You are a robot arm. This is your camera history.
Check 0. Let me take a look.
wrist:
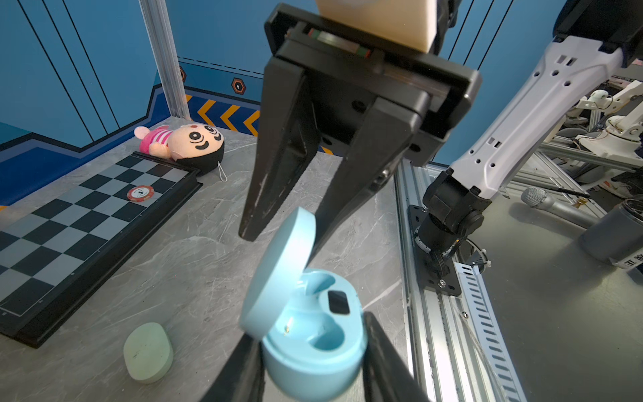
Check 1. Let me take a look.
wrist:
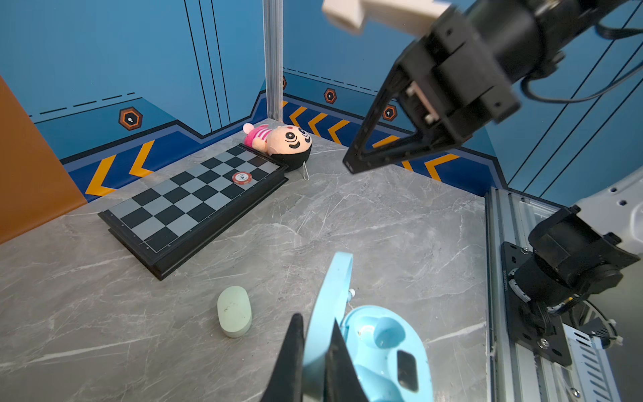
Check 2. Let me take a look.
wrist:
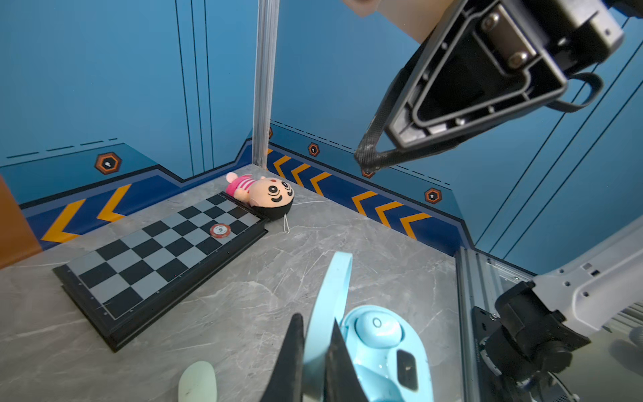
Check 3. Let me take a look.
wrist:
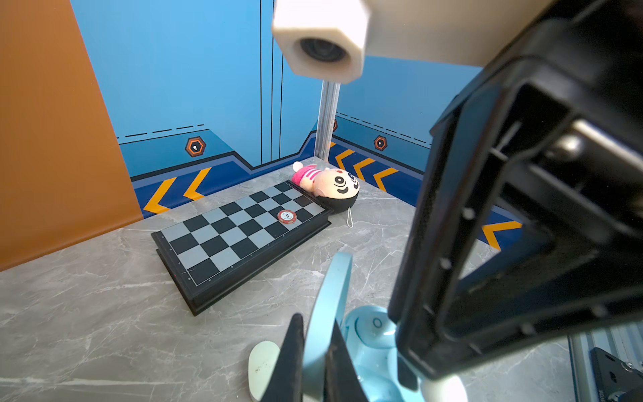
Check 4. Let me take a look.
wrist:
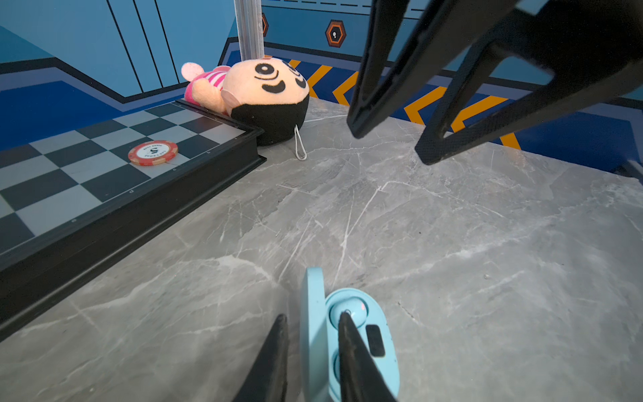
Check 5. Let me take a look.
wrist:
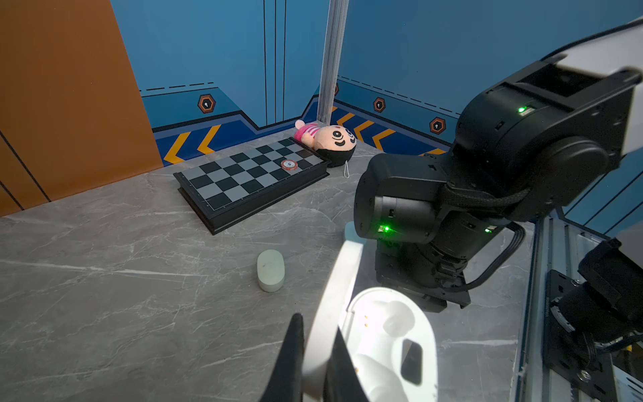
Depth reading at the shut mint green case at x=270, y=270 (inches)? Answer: 13.0 inches
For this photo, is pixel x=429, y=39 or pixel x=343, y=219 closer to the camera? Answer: pixel x=343, y=219
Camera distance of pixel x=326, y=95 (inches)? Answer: 33.9 inches
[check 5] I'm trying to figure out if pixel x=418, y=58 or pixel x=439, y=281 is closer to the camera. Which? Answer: pixel x=439, y=281
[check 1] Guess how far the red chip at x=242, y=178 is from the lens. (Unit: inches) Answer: 18.8 inches
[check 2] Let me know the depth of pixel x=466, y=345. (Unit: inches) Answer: 15.9 inches
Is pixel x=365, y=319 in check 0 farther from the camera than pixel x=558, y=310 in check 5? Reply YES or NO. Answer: NO
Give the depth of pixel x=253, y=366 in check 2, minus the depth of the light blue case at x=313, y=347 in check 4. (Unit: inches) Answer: 9.7 inches
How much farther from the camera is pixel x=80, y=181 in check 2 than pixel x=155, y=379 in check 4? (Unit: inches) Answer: 12.5 inches
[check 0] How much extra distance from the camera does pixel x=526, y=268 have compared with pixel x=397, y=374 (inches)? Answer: 15.1 inches
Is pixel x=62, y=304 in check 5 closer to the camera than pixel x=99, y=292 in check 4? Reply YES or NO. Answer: NO
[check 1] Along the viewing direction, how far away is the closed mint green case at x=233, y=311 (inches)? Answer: 11.5 inches
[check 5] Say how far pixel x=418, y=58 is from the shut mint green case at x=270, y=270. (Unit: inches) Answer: 26.1 inches
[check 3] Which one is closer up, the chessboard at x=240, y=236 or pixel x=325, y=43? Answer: pixel x=325, y=43
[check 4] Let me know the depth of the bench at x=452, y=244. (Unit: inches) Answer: 8.0 inches
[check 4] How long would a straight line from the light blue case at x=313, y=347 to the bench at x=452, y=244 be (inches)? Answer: 7.1 inches
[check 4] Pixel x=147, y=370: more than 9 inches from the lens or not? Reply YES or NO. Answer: NO
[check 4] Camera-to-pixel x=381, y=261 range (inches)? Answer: 7.2 inches
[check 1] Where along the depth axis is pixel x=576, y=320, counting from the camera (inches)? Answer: 13.9 inches
